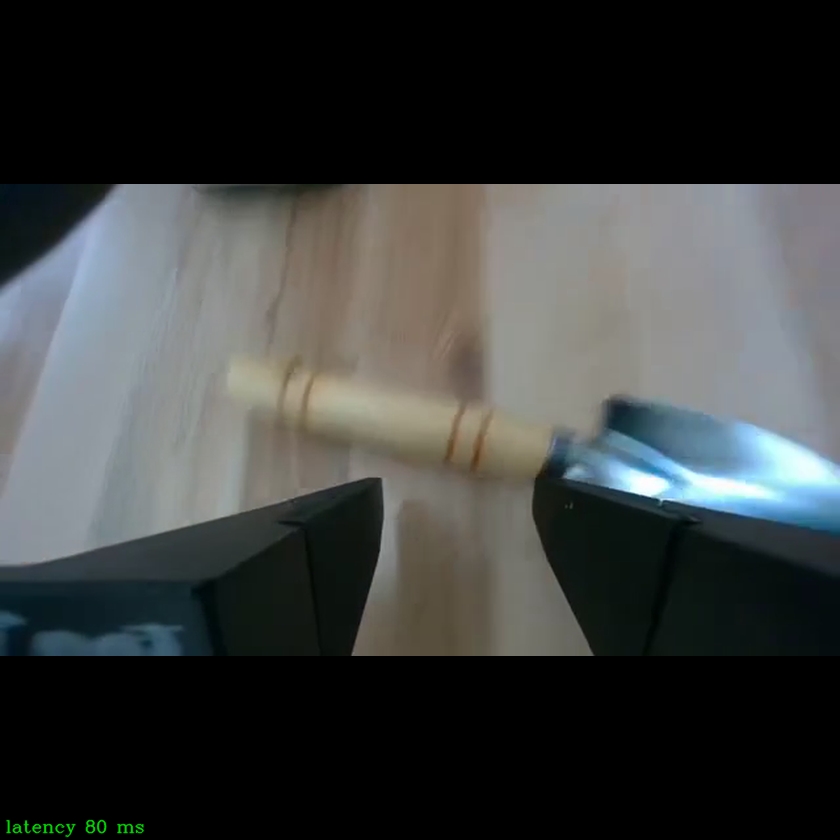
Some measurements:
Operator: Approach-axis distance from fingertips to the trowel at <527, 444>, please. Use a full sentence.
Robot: Moving straight along its axis, the tool tip reaches the level of the trowel at <527, 444> after 0.9cm.
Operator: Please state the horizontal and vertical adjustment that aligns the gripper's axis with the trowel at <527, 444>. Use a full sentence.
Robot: The gripper is lined up with the trowel at <527, 444> once it moves 1.8cm to the right and 1.1cm up.
